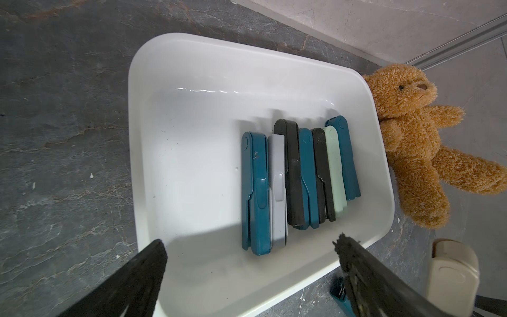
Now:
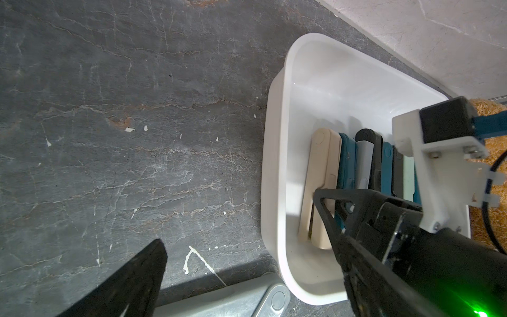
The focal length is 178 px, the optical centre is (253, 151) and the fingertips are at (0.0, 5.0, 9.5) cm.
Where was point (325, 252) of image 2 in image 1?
[264, 256]
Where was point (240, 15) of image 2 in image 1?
[100, 21]
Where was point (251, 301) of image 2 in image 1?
out of view
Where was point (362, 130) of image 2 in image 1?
[277, 121]
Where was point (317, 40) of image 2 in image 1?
[173, 42]
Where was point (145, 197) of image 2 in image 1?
out of view
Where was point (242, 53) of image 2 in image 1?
[111, 67]
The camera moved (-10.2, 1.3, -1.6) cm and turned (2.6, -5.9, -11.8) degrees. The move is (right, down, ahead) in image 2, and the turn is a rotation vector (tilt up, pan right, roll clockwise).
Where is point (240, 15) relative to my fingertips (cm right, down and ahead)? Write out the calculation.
In image 1: (100, 21)
Lens distortion: small
With the camera's turn undone = (100, 21) rotated by (-2.6, 5.9, 11.8) degrees = (159, 18)
Shift in x = 159 - 240 = -81 px
Pixels from centre = 159 - 253 = -94 px
Depth = (focal length · move right - pixels from centre · move ahead) / shift = (178 · (-10.2) - (-94) · (-1.6)) / (-81) = (-1815.6 - 150.4) / (-81) = -1966 / (-81) = 24.3 cm
Right of the camera ≈ -1.7 cm
Down from the camera ≈ -17.5 cm
Offset = (right, down, depth) - fingertips = (-1.7, -17.5, 24.3) - (0.0, 5.0, 9.5) = (-1.7, -22.5, 14.8) cm
Between the fingers? no
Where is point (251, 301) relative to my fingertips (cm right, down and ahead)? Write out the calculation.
In image 1: out of view, so can't triangulate
Depth ≈ 18.9 cm
Right of the camera ≈ -0.1 cm
Down from the camera ≈ 15.0 cm
Offset = (right, down, depth) - fingertips = (-0.1, 15.0, 18.9) - (0.0, 5.0, 9.5) = (-0.1, 10.0, 9.4) cm
Between the fingers? no
